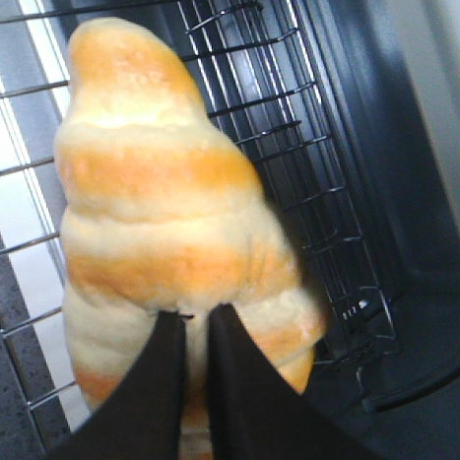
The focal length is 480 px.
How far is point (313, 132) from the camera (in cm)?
27.8
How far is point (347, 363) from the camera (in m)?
0.259
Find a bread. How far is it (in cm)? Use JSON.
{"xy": [170, 228], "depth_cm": 11.0}
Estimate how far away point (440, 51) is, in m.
0.083
